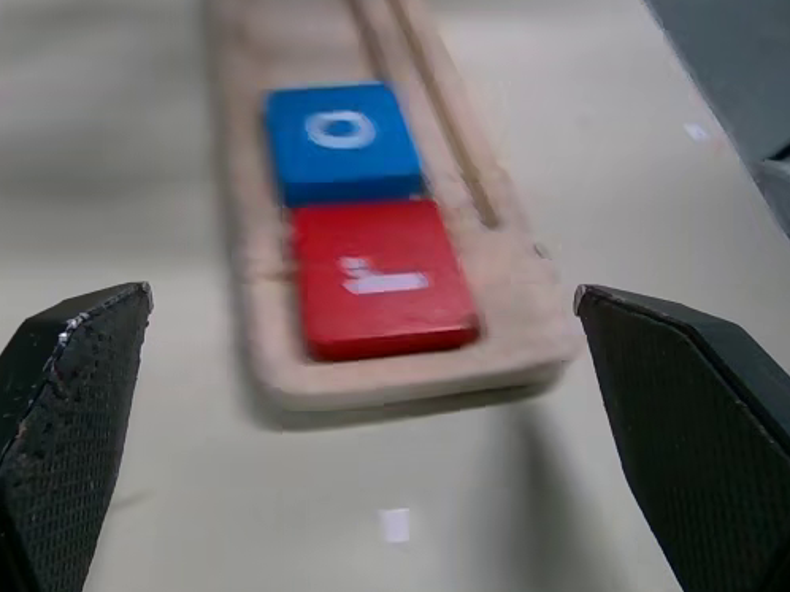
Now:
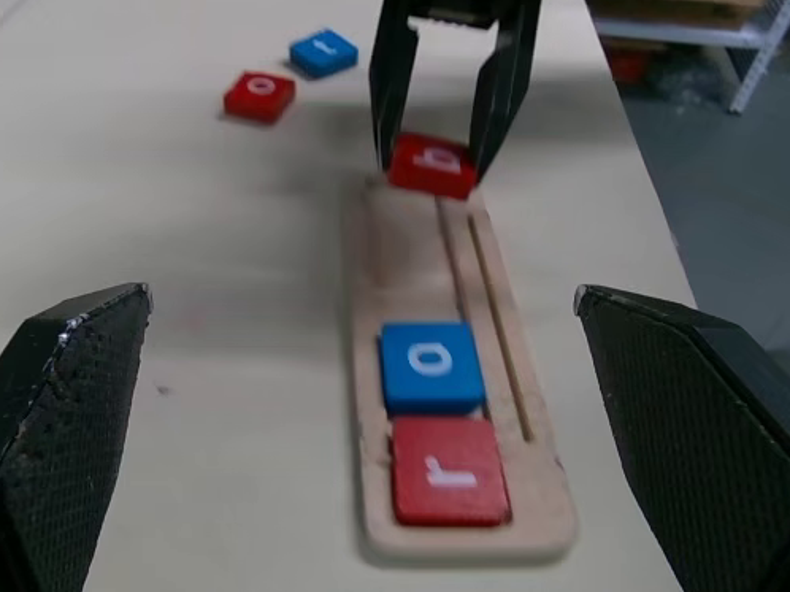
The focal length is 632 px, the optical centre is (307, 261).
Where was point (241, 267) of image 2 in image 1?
[54, 44]
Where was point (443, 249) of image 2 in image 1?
[346, 4]
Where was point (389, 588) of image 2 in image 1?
[304, 458]
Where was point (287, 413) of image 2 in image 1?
[129, 227]
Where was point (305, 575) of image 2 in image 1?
[165, 458]
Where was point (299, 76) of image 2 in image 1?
out of view
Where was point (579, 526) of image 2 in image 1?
[576, 332]
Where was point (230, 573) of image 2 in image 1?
hidden
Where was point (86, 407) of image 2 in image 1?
on the gripper
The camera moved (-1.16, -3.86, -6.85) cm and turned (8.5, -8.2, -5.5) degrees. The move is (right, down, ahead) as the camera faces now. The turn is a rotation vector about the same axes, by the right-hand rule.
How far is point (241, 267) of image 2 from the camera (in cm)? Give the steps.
In image 1: (54, 44)
Lens distortion: small
With the camera's turn undone = (54, 44) rotated by (-8.5, 8.2, 5.5) degrees = (177, 134)
Parallax in y = 134 - 267 = -133 px
Pixels from centre = 134 - 261 = -127 px
Depth = (focal length · move down - pixels from centre · move ahead) / parallax = (632 · (-3.86) - (-127) · (-6.85)) / (-133) = (-2439.52 - 869.95) / (-133) = -3309.47 / (-133) = 24.9 cm
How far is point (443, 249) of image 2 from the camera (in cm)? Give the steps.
In image 1: (346, 4)
Lens distortion: small
With the camera's turn undone = (346, 4) rotated by (-8.5, 8.2, 5.5) degrees = (454, 113)
Parallax in y = 113 - 249 = -136 px
Pixels from centre = 113 - 261 = -148 px
Depth = (focal length · move down - pixels from centre · move ahead) / parallax = (632 · (-3.86) - (-148) · (-6.85)) / (-136) = (-2439.52 - 1013.8) / (-136) = -3453.32 / (-136) = 25.4 cm
